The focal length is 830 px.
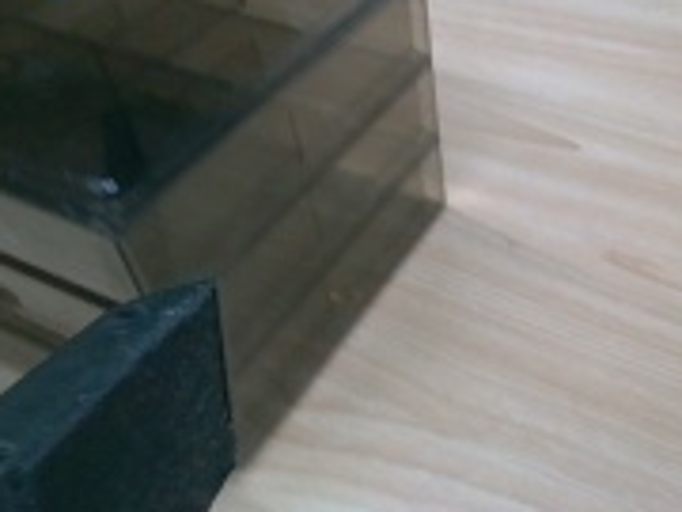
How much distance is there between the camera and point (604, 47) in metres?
0.384

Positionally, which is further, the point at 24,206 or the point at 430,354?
the point at 430,354

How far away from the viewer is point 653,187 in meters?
0.314

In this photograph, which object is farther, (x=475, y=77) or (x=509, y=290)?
(x=475, y=77)

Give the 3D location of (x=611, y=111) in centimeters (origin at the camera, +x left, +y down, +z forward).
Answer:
(-12.0, -6.4, 35.0)

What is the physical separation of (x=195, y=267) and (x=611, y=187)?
0.589ft

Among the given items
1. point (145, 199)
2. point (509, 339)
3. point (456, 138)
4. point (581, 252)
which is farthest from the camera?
point (456, 138)

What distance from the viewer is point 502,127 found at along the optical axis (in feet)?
1.168

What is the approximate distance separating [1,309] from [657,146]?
24.6cm

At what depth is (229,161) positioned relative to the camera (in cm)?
21.1

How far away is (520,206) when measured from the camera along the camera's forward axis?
1.049ft

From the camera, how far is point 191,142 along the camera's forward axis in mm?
207

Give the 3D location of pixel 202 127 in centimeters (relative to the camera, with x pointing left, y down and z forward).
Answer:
(3.2, -3.1, 21.0)

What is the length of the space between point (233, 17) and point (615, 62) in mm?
176

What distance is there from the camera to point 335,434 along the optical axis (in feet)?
0.870

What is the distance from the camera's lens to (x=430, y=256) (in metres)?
0.310

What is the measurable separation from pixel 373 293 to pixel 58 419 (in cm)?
22.9

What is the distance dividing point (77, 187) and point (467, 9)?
0.919 feet

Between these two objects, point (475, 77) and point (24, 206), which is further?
point (475, 77)

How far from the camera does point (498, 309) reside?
28.7cm

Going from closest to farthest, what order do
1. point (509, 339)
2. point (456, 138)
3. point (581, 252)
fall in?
point (509, 339)
point (581, 252)
point (456, 138)

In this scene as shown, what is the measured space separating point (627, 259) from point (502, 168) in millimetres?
70

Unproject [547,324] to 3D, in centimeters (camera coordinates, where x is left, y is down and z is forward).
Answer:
(-7.2, 2.4, 27.8)
